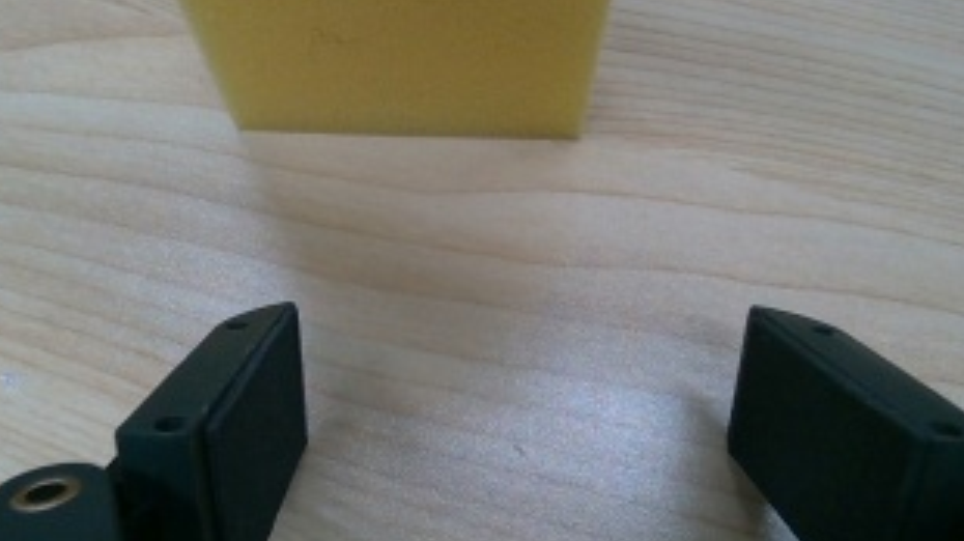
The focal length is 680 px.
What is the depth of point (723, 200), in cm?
12.8
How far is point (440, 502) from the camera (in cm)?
10.1
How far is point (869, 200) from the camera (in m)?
0.128
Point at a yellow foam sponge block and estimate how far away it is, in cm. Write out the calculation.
Location: (390, 41)
Edges: (203, 48), (598, 48)
Span in pixels = 598 − 203 = 395 px
Actual span ≈ 6.7 cm
Depth = focal length × actual span / span in pixels = 680 × 6.7 / 395 = 11.5 cm
